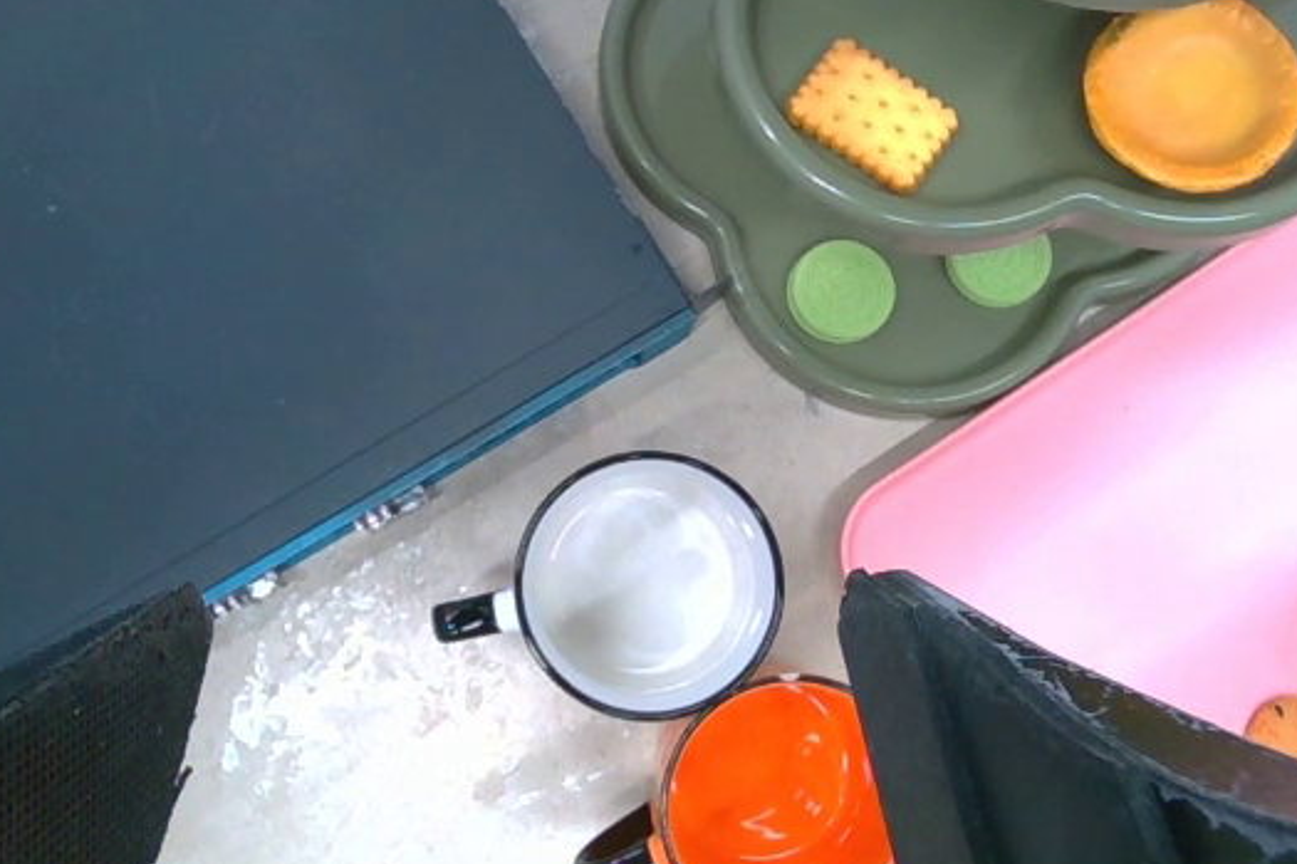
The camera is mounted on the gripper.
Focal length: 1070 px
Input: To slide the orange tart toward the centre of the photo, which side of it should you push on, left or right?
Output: Right.
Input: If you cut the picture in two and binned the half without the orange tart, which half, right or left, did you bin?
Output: Left.
